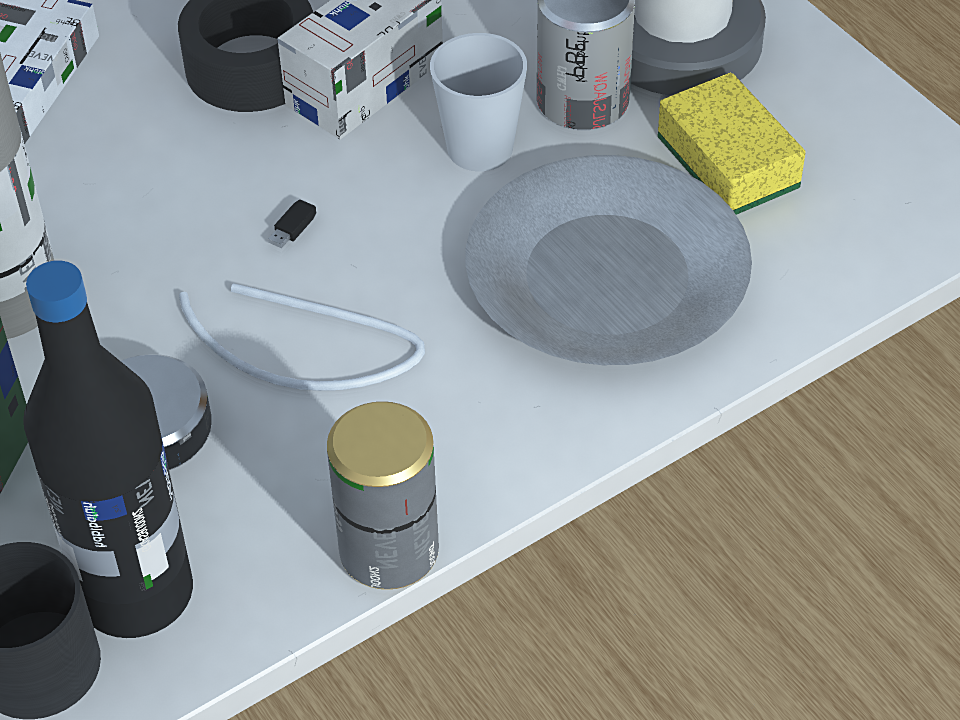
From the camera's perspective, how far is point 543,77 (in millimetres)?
1566

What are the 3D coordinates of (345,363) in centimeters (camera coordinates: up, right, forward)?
(-0.2, -9.6, 144.0)

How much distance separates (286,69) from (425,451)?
0.459 meters

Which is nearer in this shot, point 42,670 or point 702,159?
point 42,670

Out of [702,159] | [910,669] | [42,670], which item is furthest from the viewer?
[910,669]

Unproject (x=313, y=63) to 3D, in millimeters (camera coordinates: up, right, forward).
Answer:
(227, -128, 1544)

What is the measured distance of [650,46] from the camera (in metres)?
1.600

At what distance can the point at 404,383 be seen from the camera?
1.427m

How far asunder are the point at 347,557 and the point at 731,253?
38.2cm

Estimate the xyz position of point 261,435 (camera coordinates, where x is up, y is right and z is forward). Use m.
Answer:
(-0.052, -0.152, 1.399)

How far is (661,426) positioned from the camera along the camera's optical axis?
4.591 feet

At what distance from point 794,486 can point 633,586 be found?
0.256 meters

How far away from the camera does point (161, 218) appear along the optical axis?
153.5 centimetres

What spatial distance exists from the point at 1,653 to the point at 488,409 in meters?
0.387

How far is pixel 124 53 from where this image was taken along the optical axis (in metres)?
1.656

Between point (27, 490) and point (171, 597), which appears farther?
point (27, 490)

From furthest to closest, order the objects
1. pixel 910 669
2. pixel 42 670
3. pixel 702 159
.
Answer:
pixel 910 669
pixel 702 159
pixel 42 670

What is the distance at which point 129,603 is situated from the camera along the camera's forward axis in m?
1.265

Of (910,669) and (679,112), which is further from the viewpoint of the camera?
(910,669)

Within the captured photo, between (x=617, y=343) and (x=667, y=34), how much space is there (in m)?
0.300

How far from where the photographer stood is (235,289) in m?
1.480

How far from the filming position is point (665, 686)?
2.342 m

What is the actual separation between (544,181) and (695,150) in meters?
0.117
